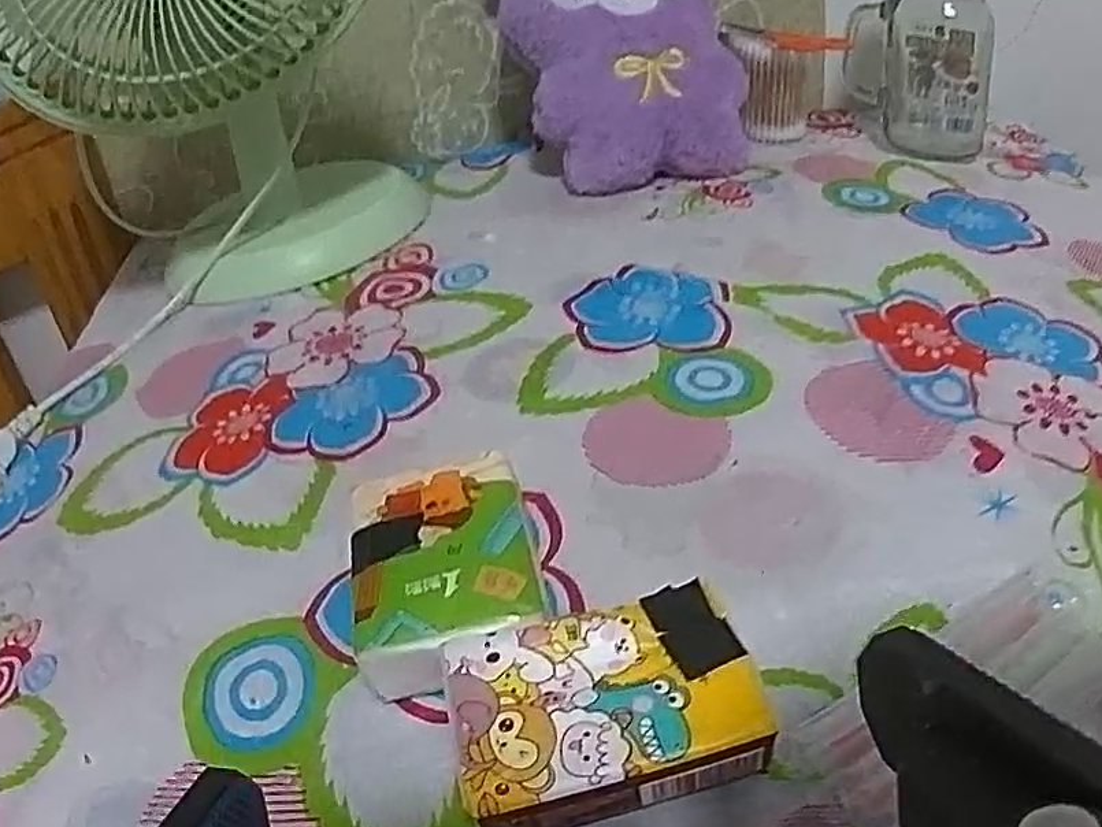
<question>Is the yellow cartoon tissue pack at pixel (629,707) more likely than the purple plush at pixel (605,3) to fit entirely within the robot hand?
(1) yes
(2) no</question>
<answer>1</answer>
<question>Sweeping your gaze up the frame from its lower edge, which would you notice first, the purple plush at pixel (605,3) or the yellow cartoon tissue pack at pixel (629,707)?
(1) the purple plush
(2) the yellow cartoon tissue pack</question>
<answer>2</answer>
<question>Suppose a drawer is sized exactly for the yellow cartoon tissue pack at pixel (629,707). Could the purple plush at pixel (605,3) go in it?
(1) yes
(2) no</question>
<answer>2</answer>
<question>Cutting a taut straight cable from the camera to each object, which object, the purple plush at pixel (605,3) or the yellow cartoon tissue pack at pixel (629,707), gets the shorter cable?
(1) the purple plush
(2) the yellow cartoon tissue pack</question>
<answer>2</answer>
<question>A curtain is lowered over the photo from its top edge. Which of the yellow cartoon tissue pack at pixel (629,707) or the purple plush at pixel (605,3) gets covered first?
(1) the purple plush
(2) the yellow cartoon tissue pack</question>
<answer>1</answer>
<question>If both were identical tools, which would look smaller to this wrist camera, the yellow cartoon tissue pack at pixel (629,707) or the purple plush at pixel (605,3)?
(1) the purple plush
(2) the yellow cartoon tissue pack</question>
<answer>1</answer>
